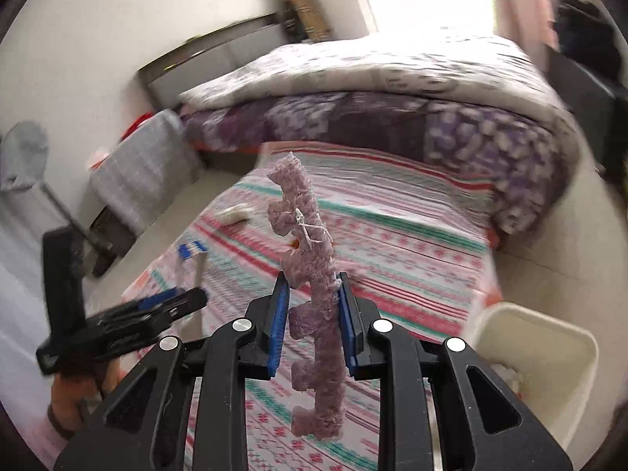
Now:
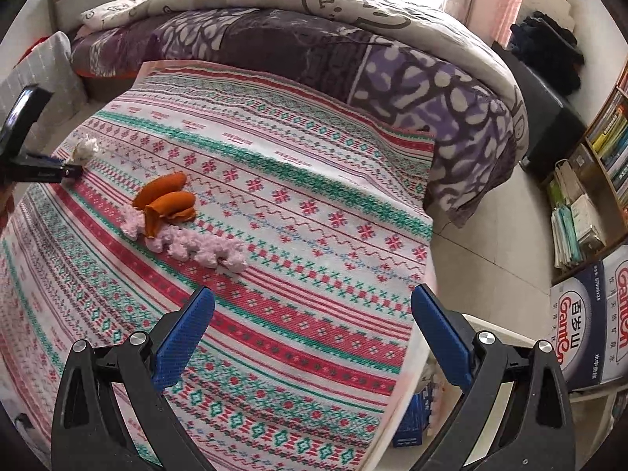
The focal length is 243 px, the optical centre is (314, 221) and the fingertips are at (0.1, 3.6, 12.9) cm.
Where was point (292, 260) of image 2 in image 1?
[394, 273]
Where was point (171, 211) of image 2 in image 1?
[317, 249]
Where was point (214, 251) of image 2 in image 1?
[346, 270]
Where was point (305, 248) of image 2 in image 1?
[401, 266]
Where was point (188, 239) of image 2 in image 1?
[329, 264]
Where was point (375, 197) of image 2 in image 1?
[446, 230]
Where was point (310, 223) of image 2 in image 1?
[404, 251]
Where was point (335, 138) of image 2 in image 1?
[419, 193]
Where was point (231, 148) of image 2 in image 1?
[352, 209]
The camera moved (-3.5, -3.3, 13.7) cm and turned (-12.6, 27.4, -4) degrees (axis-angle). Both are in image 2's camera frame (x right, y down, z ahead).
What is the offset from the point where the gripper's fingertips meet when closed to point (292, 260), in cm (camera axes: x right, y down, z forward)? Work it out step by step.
Match in image 1: (394, 273)
Lens distortion: too large to triangulate
Estimated depth ≈ 20.2 cm
Right of the camera = (x − centre x) × depth ÷ focal length = (292 − 314) × 20.2 ÷ 243 = -1.8 cm
Down from the camera = (y − centre y) × depth ÷ focal length = (260 − 221) × 20.2 ÷ 243 = 3.2 cm
From the fingertips = (right, down, depth) − fingertips = (-1.8, 3.2, 20.2) − (0.1, 3.6, 12.9) = (-1.9, -0.4, 7.3) cm
Between the fingers? no
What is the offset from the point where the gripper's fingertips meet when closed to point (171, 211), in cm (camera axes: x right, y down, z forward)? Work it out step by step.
Match in image 1: (317, 249)
Lens distortion: too large to triangulate
Estimated depth ≈ 19.3 cm
Right of the camera ≈ -13.0 cm
Down from the camera ≈ -0.9 cm
From the fingertips = (right, down, depth) − fingertips = (-13.0, -0.9, 19.3) − (0.1, 3.6, 12.9) = (-13.1, -4.5, 6.4) cm
Between the fingers? no
